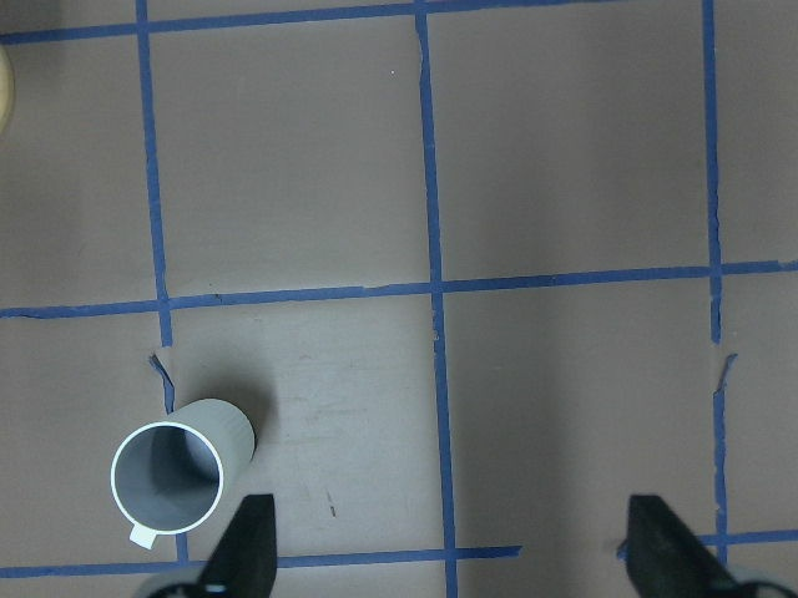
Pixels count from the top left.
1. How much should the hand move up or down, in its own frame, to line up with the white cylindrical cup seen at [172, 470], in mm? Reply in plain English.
The TCP, moving up or down in gripper coordinates to center on the white cylindrical cup seen at [172, 470], needs to go 123 mm down.
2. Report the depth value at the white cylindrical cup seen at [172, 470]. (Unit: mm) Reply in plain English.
Seen from the camera, the white cylindrical cup seen at [172, 470] lies at a depth of 490 mm.
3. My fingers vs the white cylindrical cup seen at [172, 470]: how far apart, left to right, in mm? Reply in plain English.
Measured sideways from the fingers, the position of the white cylindrical cup seen at [172, 470] is 209 mm to the left.
